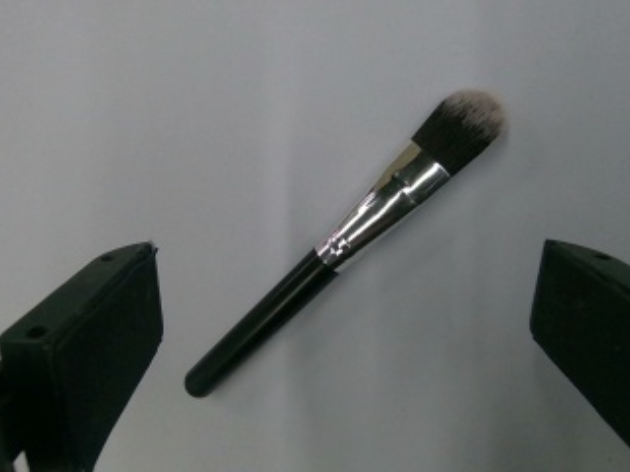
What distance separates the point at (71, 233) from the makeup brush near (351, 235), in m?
0.13m.
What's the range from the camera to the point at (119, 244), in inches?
7in.
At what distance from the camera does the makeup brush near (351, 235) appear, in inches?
5in.
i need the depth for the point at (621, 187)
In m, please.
0.12m.
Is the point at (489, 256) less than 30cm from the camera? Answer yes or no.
Yes.
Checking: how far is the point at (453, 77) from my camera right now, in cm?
13cm.
